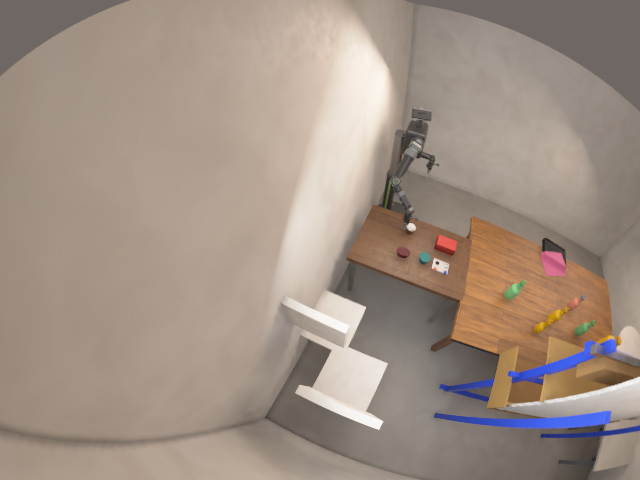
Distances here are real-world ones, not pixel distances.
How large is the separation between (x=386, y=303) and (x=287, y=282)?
5.358 feet

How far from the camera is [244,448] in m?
1.013

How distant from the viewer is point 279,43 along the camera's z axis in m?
0.580

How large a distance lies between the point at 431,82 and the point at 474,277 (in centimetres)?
252.9

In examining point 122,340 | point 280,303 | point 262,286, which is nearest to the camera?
point 122,340

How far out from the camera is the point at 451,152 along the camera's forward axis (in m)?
3.198

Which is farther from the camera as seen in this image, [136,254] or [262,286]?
[262,286]

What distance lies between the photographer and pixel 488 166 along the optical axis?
3.000m

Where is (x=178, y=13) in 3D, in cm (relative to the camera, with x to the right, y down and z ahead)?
(-28.8, -46.1, 27.9)

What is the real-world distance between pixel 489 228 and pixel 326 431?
2.672 m

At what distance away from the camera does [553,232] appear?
2.933 meters

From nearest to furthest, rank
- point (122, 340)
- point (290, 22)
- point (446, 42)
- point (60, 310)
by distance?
point (60, 310)
point (122, 340)
point (290, 22)
point (446, 42)

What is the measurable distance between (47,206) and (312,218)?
121.5 centimetres

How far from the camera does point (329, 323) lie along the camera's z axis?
124.8cm

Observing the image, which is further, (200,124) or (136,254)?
(200,124)

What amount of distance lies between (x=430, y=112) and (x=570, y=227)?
3713mm

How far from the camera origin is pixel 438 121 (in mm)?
2935

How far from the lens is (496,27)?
1.492 metres

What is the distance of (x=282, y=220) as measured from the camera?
3.441 ft

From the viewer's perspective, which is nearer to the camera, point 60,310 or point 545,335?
point 60,310

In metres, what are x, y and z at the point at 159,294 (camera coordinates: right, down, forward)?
(-0.427, 0.145, 0.540)

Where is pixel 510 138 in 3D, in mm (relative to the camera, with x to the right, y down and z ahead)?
(2674, -1425, 2473)

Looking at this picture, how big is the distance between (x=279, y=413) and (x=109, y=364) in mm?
2113
